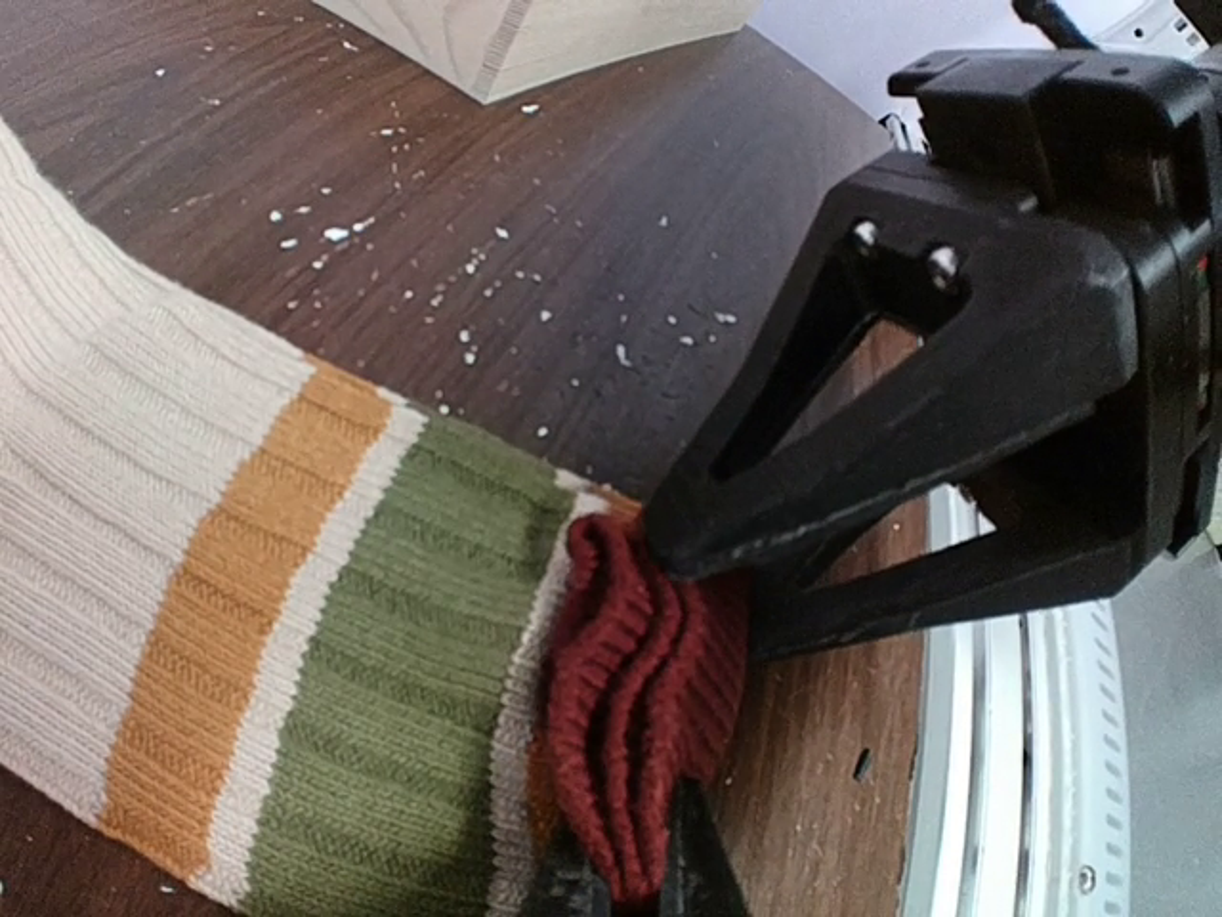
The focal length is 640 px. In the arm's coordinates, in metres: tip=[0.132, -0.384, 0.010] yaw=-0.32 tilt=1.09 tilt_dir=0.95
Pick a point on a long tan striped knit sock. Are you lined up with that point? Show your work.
Long tan striped knit sock: pixel (281, 581)
Spot straight below the gripper: (634, 804)
Gap right in the image ≈ -0.060 m
Gap up in the image ≈ 0.028 m
Image right, in the arm's axes = (cos(yaw), sin(yaw)) = (cos(-0.32), sin(-0.32)) = (0.949, -0.315)
Image up, in the arm's axes = (-sin(yaw), cos(yaw)) = (0.315, 0.949)
Move = gap right × image right + gap up × image up = -0.060 × (0.949, -0.315) + 0.028 × (0.315, 0.949) = (-0.048, 0.045) m
Target = tip + move = (0.132, -0.384) + (-0.048, 0.045) = (0.084, -0.339) m
Distance to move = √((-0.048)² + 0.045²) = 0.066 m
Lined up (within 0.02 m)? 0.066 ≥ 0.02, so no
